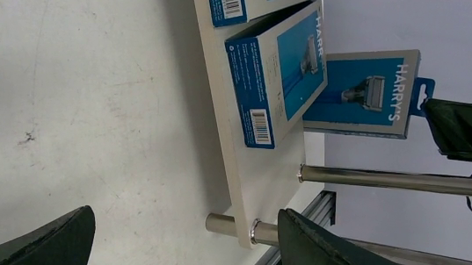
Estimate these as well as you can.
[INFO] the blue box at (369, 99) sideways distance from gripper: 9.1 inches to the right.
[INFO] the blue-and-white box at (277, 60) axial distance ahead of gripper: 8.6 inches.
[INFO] the blue-and-white box at (277, 60) lateral offset from jaws: 3.1 inches to the right.
[INFO] estimated depth of the blue box at (369, 99): 18.2 inches.
